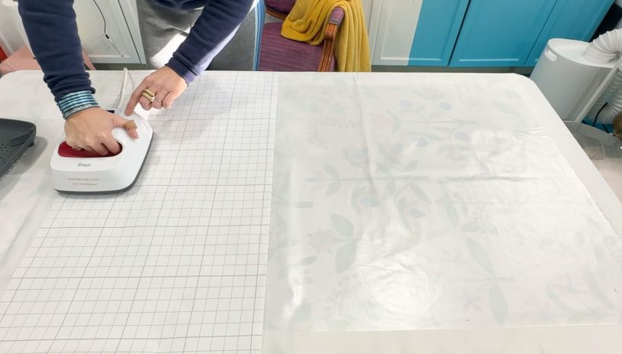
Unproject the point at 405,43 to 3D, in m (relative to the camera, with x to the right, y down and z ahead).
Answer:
(0.57, -0.81, 2.23)

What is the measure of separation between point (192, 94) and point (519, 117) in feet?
2.56

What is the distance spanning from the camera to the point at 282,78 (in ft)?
3.18

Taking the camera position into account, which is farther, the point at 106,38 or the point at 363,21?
the point at 106,38

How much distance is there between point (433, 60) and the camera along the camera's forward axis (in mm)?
2314

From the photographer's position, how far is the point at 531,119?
2.84 feet

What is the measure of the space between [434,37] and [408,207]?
183 centimetres

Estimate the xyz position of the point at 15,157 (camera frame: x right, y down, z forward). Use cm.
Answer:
(-58, -4, 73)

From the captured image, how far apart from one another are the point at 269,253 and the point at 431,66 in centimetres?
211

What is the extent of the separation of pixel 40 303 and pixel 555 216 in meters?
0.85

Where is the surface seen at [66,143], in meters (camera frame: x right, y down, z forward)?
(-0.45, -0.06, 0.68)

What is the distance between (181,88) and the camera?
0.79 meters

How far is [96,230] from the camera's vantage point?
0.64 m

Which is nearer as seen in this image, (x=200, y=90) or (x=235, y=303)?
(x=235, y=303)

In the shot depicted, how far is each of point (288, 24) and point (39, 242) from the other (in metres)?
1.51

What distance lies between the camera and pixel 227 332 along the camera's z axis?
53 cm

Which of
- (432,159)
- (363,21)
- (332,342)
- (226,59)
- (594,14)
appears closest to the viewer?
(332,342)

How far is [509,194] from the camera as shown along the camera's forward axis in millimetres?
716

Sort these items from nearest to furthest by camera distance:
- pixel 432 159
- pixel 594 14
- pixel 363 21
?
1. pixel 432 159
2. pixel 363 21
3. pixel 594 14

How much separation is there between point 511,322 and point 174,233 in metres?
0.54

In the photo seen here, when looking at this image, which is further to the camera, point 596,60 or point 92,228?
point 596,60

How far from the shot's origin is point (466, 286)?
0.59 metres

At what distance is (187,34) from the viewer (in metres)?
1.13
